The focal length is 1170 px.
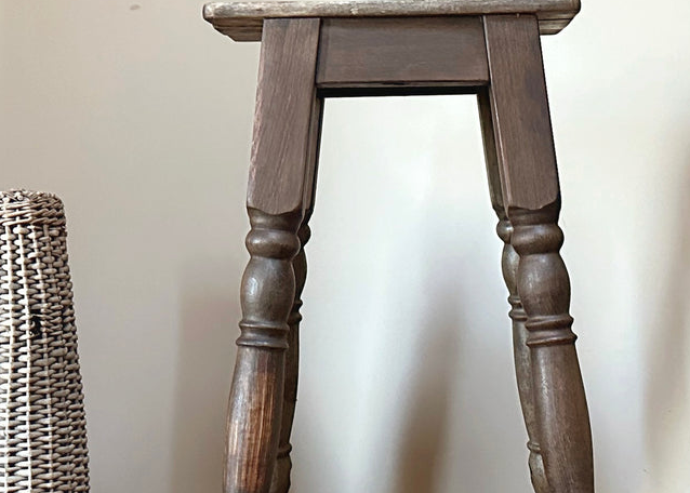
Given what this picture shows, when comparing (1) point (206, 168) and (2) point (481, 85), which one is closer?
(2) point (481, 85)

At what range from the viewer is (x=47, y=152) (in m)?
2.08

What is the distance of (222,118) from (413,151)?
34cm

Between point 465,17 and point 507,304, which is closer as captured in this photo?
point 465,17

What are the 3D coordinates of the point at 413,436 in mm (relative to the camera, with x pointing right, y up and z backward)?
(118, -326, -1991)

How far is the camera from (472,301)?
2.00m

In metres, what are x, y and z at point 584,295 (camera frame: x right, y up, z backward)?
(0.41, -0.08, -1.99)

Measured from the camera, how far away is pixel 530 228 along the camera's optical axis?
1.26 metres

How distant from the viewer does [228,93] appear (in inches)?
81.0

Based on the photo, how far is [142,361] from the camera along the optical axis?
204 cm

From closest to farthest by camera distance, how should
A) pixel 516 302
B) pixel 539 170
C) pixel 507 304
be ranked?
pixel 539 170
pixel 516 302
pixel 507 304

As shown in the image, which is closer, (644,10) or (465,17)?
(465,17)

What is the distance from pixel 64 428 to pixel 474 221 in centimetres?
82

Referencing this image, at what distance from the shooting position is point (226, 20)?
1.32m

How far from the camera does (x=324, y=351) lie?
6.65 feet

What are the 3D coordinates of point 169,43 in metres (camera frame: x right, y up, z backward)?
(-0.30, 0.35, -2.07)

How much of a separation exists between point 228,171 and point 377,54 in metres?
0.79

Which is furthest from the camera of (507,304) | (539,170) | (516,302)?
(507,304)

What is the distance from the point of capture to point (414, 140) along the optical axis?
79.9 inches

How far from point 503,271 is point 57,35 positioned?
969mm

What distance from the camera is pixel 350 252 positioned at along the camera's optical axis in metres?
2.03

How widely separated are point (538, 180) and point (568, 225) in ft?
2.51

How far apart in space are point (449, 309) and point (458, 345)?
6cm
